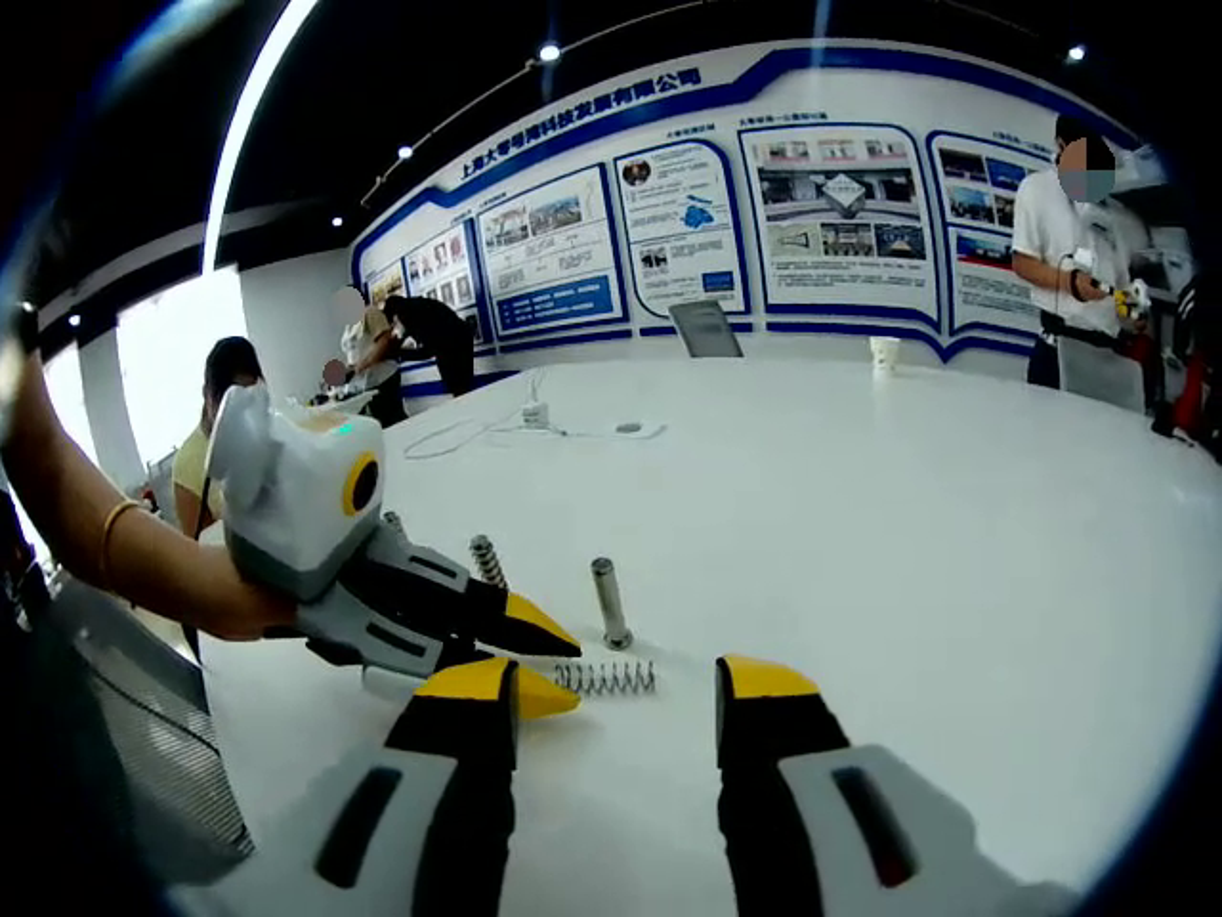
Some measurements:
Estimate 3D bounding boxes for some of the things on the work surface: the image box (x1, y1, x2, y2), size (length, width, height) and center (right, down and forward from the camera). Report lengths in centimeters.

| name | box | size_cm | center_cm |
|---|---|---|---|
| metal bolt | [592, 558, 634, 651] | [1.5, 0.6, 5.6] | [0.1, 8.0, 20.3] |

